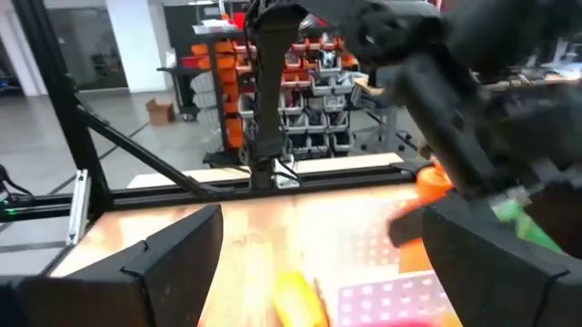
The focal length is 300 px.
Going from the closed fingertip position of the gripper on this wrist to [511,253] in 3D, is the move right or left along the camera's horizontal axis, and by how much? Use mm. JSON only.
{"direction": "right", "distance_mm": 40}

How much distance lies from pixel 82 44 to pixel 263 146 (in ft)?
19.14

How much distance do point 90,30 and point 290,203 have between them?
19.063 feet

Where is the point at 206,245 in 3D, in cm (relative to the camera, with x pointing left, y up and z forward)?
(2.6, -2.5, 9.0)

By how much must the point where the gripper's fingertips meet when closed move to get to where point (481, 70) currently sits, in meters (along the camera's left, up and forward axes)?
(-0.119, 0.083, 0.091)

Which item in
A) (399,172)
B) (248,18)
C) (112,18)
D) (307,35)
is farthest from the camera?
(112,18)

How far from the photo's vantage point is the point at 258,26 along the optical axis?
0.44 meters

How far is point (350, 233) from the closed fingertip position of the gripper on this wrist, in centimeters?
34.3

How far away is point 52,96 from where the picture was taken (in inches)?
21.55

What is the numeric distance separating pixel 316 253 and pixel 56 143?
416.2 cm

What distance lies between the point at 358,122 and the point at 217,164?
1806 mm

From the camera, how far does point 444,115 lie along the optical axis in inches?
8.65

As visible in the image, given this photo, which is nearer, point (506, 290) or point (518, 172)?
point (506, 290)

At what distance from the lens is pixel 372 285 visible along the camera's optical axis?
0.28 metres

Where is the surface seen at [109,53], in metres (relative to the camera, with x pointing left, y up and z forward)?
(3.092, 1.888, 4.943)

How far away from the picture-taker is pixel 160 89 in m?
5.07

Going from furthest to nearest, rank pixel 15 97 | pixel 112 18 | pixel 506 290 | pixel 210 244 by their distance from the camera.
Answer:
pixel 15 97 → pixel 112 18 → pixel 210 244 → pixel 506 290

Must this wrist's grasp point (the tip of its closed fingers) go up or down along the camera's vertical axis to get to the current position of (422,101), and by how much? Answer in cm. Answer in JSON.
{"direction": "up", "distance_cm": 6.9}

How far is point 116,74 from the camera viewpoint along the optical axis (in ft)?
16.64

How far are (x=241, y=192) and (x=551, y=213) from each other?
555mm

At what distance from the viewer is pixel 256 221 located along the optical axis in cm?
59.7

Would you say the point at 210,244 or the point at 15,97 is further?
the point at 15,97

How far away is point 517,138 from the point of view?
0.19 metres

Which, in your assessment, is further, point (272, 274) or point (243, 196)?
point (243, 196)

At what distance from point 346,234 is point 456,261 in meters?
0.36

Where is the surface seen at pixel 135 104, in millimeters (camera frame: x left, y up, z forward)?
(2622, 1003, 4915)

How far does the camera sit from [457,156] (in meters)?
0.21
